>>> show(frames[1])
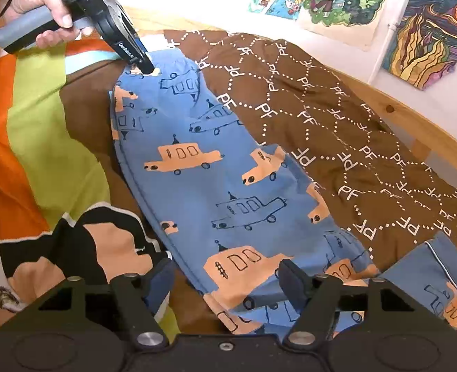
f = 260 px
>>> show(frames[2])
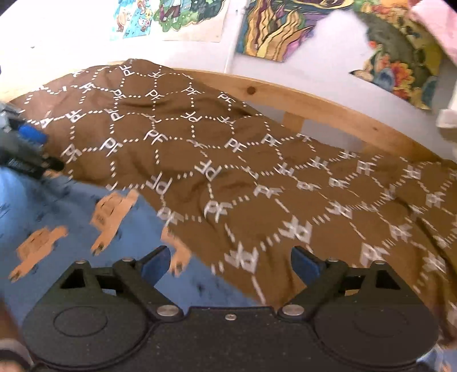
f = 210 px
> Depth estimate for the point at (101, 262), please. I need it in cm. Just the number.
17.7
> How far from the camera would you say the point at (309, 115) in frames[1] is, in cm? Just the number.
42.1
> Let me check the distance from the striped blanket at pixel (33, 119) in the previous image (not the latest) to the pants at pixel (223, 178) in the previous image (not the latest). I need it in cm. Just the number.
24.4
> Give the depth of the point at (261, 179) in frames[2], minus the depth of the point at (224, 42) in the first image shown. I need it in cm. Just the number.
-14.6
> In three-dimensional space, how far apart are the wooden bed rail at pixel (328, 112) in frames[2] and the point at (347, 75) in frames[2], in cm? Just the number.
12.9
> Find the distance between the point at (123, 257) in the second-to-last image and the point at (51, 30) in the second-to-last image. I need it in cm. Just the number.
26.2
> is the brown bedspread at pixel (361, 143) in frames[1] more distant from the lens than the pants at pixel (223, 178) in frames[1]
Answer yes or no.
yes
